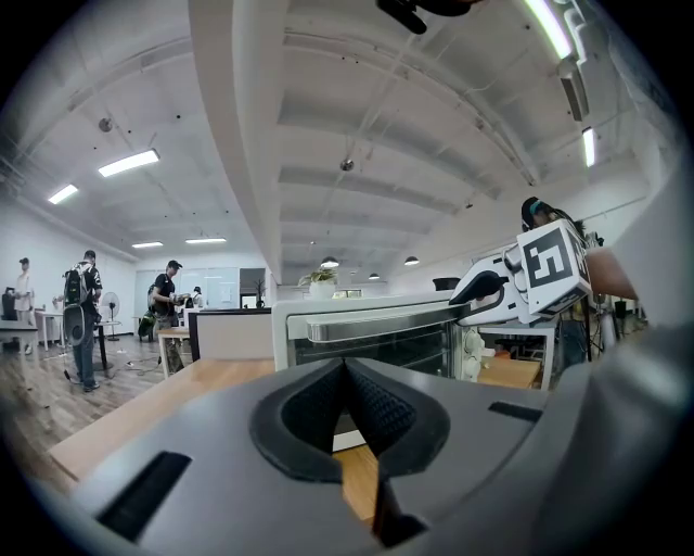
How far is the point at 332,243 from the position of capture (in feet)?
18.426

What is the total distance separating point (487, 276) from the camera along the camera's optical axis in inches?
7.71

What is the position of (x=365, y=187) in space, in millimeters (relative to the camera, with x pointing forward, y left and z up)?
(3468, -547, 2133)

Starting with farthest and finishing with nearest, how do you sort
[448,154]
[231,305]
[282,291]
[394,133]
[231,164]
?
[282,291], [231,305], [448,154], [394,133], [231,164]

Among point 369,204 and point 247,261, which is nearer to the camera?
point 369,204

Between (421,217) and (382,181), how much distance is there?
2153 mm

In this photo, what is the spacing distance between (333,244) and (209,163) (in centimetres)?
422.9

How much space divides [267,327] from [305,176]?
328.0 cm

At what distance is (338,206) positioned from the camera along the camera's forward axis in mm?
4064

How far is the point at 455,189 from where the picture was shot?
3.433 m

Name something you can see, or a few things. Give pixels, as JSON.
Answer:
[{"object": "oven", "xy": [369, 337]}]

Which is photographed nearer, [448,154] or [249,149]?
[249,149]

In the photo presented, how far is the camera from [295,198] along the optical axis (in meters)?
3.559

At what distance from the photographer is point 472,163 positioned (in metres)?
2.468

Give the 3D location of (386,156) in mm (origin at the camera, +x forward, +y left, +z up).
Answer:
(2649, -849, 2352)

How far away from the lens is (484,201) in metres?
3.664

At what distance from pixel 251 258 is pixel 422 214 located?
5.478 meters

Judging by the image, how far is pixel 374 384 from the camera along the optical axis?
2.95 inches
